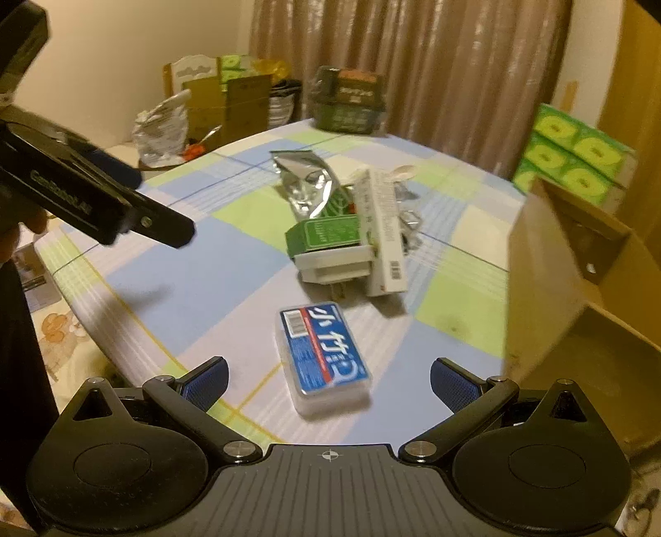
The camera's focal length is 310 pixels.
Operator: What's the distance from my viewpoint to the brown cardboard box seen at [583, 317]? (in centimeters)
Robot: 15.2 cm
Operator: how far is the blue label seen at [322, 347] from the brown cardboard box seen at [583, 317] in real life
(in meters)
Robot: 0.187 m
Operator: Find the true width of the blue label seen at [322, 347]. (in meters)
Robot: 0.046 m
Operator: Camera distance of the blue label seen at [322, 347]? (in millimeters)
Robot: 219 mm
